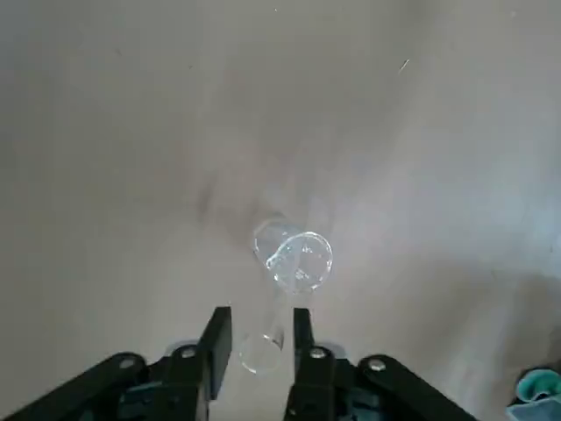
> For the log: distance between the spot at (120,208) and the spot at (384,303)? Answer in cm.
~28.0 cm.
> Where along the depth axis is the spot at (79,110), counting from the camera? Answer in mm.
~225 mm.
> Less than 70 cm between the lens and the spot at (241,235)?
Yes.
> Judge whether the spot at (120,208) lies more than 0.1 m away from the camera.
Yes.
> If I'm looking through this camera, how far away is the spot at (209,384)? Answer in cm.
~11.3 cm.
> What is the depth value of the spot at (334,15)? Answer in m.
~0.274 m.
